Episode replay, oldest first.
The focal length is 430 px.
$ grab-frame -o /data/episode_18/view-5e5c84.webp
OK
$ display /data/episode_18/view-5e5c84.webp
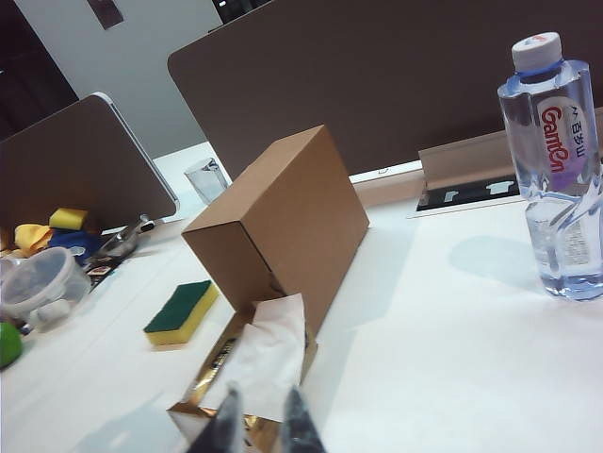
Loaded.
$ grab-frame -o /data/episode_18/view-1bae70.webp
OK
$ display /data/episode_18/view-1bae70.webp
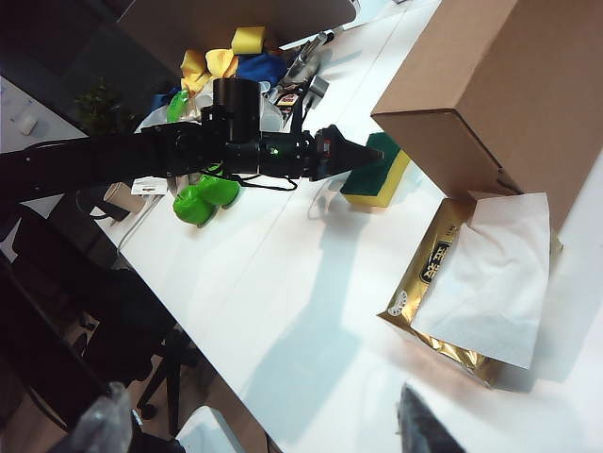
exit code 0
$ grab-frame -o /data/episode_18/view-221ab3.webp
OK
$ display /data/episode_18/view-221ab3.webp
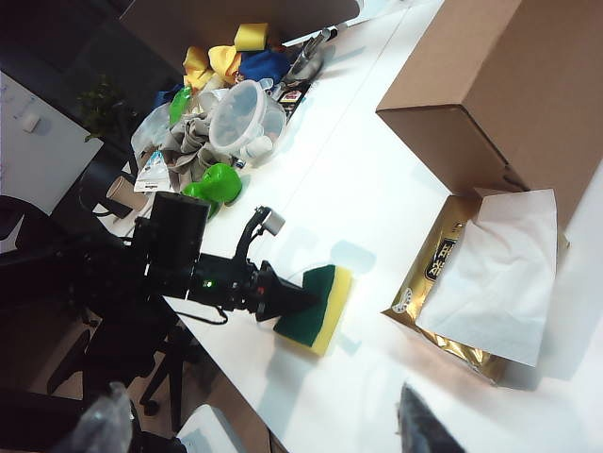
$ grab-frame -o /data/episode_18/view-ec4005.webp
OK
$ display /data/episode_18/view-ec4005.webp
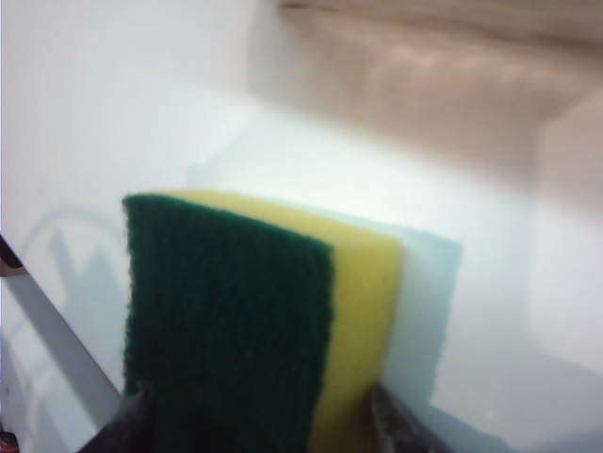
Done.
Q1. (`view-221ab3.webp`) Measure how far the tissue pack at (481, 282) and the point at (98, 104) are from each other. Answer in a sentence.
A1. That's roughly 160.0 centimetres.

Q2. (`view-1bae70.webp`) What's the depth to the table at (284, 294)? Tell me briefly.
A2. 60.4 centimetres, roughly.

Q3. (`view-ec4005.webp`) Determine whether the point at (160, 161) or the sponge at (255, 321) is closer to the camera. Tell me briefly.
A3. The sponge at (255, 321), I think.

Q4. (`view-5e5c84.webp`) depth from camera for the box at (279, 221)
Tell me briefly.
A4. Somewhere near 47.2 centimetres.

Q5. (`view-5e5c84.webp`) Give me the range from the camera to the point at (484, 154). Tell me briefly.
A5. Estimated at 64.3 centimetres.

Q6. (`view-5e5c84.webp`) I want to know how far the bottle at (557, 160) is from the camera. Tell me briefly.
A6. Estimated at 32.8 centimetres.

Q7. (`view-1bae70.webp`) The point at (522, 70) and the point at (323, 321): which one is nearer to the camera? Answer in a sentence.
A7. The point at (522, 70) is closer.

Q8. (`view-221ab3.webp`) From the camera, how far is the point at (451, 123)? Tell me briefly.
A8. 30.6 centimetres.

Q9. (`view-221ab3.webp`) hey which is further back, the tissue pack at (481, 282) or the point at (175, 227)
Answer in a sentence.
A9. The farther one is the point at (175, 227).

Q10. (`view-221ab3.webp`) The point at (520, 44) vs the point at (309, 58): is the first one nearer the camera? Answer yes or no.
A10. Yes.

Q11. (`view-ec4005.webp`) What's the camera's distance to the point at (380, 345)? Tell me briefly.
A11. 9.3 centimetres.

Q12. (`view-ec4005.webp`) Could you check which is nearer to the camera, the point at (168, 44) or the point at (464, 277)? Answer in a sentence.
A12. That would be the point at (464, 277).

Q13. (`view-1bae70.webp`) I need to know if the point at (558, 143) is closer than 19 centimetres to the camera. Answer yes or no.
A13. No.

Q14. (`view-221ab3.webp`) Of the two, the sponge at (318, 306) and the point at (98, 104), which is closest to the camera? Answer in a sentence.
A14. The sponge at (318, 306) is closest.

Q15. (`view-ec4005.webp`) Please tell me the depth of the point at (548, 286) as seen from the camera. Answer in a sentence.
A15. It's roughly 7.5 centimetres from the lens.

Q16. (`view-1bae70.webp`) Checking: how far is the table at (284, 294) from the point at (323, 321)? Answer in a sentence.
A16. That's roughly 10.1 centimetres.

